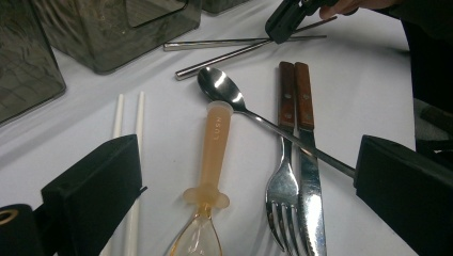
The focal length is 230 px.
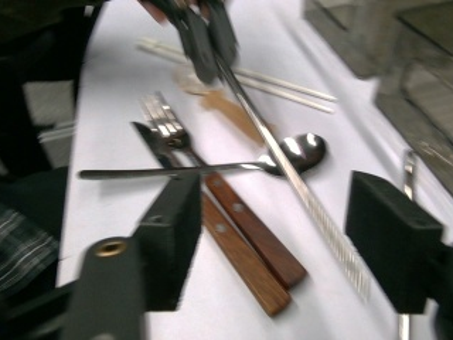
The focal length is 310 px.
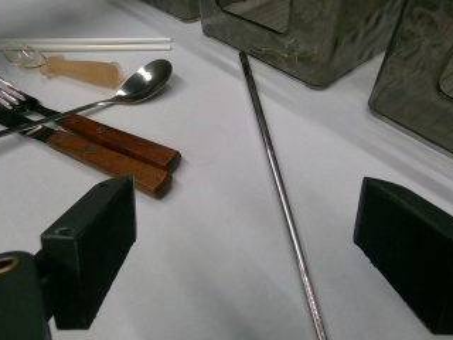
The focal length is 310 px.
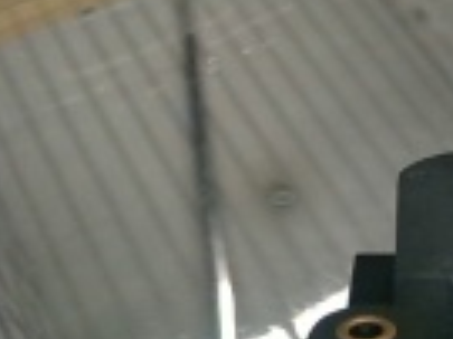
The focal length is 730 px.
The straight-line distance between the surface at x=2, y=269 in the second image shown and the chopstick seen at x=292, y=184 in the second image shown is 9.9 inches.
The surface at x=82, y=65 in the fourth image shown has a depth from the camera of 10.7 inches.
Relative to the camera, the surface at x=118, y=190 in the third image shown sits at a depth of 3.2 inches.
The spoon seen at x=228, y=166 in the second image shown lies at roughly 9.2 inches from the camera.
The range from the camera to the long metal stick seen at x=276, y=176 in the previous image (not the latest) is 7.0 inches.
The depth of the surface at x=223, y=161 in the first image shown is 6.5 inches.
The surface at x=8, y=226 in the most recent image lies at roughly 9.6 inches from the camera.
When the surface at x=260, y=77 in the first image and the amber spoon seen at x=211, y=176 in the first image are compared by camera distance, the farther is the surface at x=260, y=77 in the first image.
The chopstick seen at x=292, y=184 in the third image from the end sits 8.2 inches from the camera.
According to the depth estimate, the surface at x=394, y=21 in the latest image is 10.4 inches from the camera.
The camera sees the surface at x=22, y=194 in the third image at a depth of 7.2 inches.
